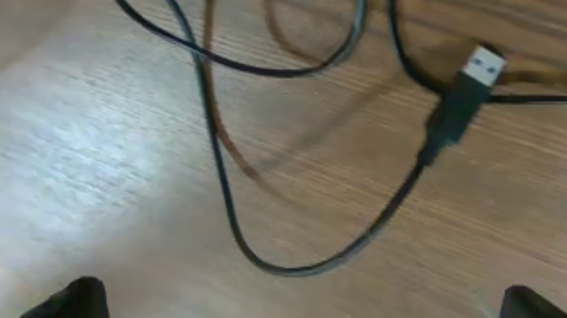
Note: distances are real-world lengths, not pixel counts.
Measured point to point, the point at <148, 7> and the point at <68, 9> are two inches apart.
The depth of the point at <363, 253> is eleven inches.
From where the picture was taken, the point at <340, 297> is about eleven inches away.
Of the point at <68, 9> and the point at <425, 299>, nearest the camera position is the point at <425, 299>.
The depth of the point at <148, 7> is eleven inches.
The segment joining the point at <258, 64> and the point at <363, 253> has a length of four inches.
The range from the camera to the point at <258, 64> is ten inches.
